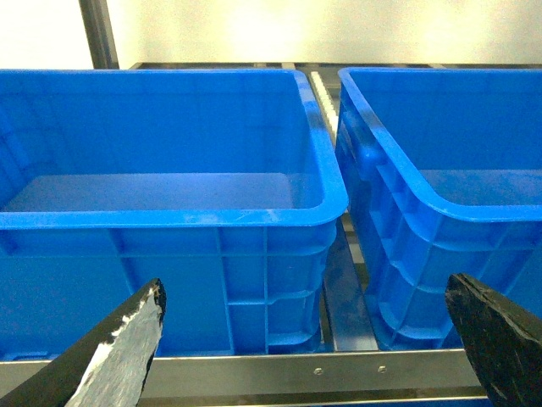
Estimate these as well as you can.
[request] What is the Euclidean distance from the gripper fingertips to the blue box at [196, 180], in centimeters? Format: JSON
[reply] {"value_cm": 44.2}
